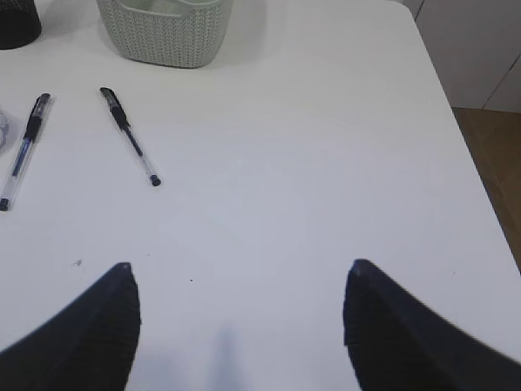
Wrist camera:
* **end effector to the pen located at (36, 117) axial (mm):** 340
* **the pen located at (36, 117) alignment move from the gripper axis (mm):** left by 205, down by 49
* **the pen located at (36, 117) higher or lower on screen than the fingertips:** higher
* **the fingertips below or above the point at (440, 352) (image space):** above
